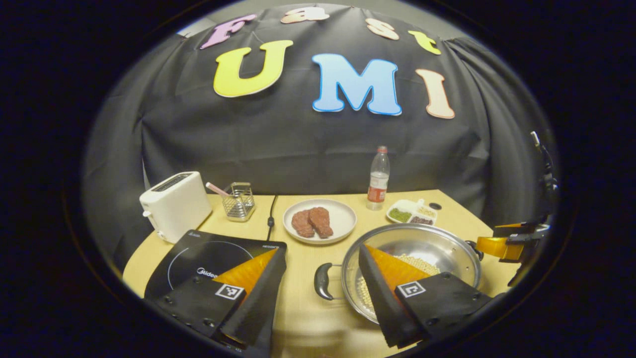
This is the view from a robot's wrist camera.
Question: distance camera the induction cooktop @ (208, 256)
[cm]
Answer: 24.1

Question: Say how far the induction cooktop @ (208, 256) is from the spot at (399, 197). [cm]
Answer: 66.5

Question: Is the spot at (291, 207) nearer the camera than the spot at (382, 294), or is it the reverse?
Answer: spot at (382, 294)

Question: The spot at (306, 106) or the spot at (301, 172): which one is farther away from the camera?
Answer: spot at (301, 172)

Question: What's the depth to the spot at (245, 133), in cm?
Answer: 54.1

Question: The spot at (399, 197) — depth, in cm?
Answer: 58.0

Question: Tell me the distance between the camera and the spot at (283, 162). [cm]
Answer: 60.2

